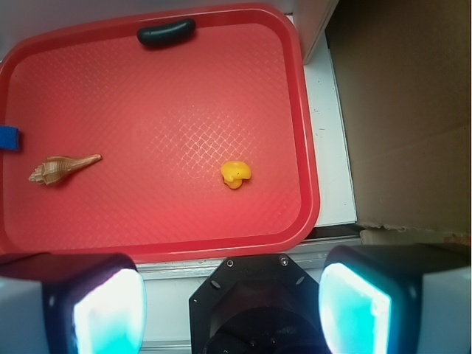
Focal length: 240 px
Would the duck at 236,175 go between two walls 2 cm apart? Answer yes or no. No
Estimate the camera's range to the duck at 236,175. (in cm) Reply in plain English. In this image, the depth of the duck at 236,175 is roughly 28.1 cm.
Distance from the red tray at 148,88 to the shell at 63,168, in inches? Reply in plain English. The direct distance between the shell at 63,168 and the red tray at 148,88 works out to 5.7 in.
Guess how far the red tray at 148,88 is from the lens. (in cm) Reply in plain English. The range from the camera to the red tray at 148,88 is 30.7 cm.
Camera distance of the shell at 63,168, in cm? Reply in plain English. The camera is separated from the shell at 63,168 by 28.6 cm.
